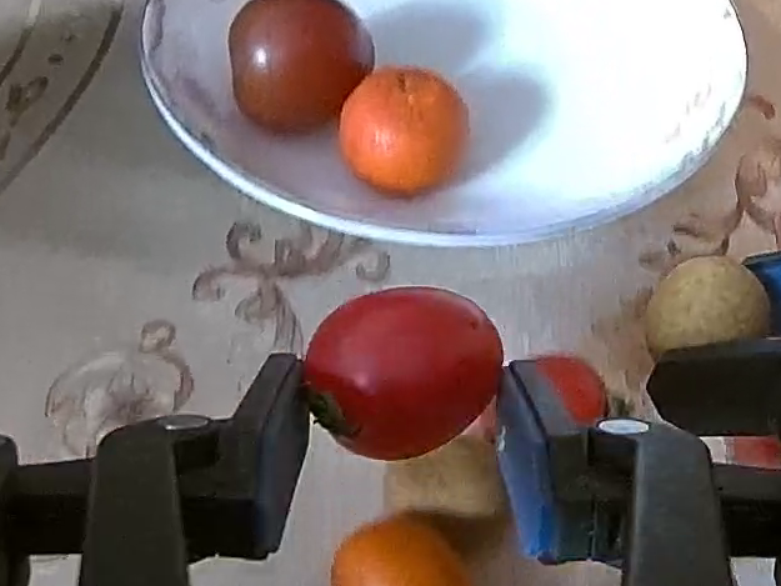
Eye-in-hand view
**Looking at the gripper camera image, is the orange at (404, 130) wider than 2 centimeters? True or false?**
true

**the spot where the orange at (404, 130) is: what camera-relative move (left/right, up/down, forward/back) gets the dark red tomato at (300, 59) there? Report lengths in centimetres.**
right 2.8, then down 2.0, then back 0.9

